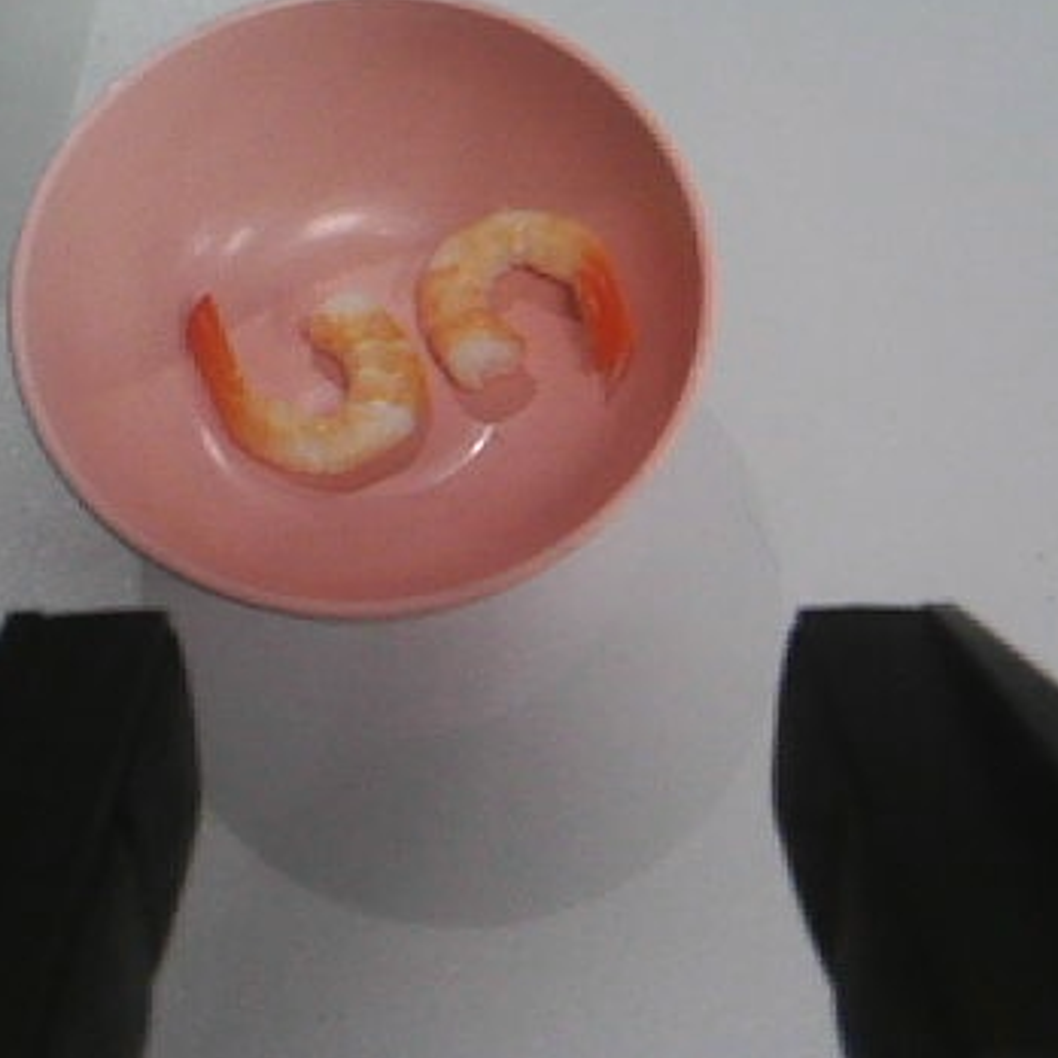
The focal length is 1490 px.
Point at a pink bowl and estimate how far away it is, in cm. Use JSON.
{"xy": [287, 162], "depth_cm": 33.2}
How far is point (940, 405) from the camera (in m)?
0.335
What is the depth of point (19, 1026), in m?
0.073
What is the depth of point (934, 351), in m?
0.341
